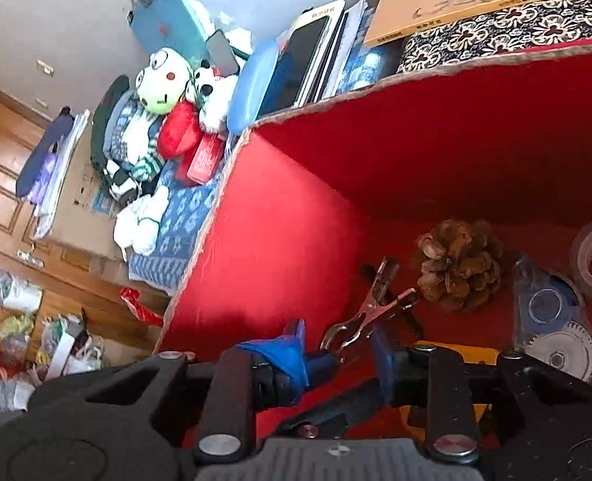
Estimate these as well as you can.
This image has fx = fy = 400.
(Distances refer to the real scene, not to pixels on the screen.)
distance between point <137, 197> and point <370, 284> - 71.6 centimeters
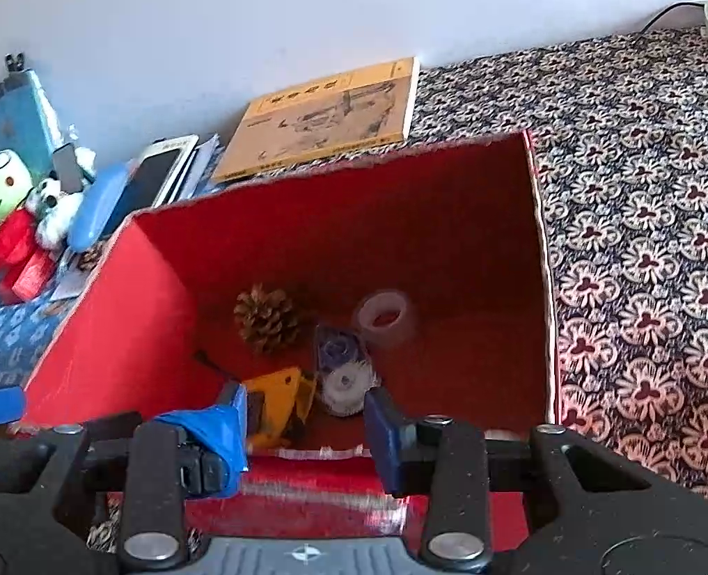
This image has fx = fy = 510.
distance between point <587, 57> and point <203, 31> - 49.7 centimeters
